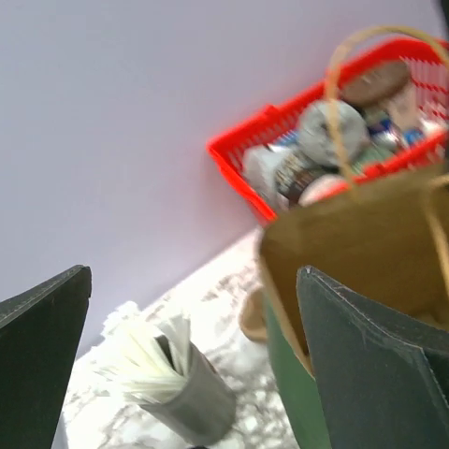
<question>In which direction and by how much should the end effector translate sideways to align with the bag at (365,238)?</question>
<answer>Right 12.3 cm</answer>
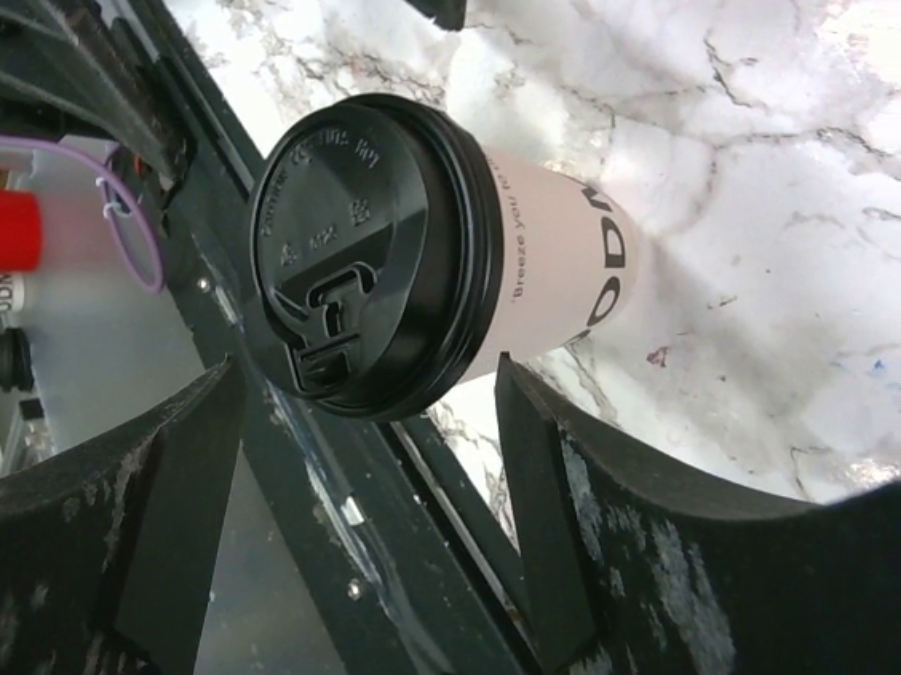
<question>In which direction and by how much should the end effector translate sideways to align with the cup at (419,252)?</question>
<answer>Right 1.2 cm</answer>
